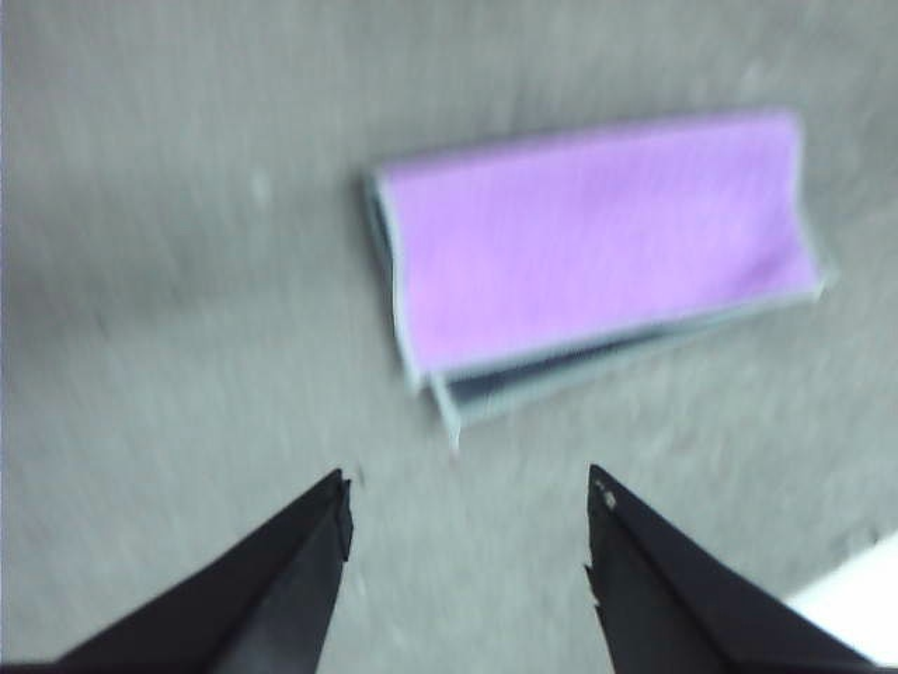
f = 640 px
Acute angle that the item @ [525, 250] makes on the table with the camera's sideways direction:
13 degrees
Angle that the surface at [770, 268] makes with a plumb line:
79 degrees
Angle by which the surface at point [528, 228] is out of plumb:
79 degrees
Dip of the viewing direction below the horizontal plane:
71 degrees
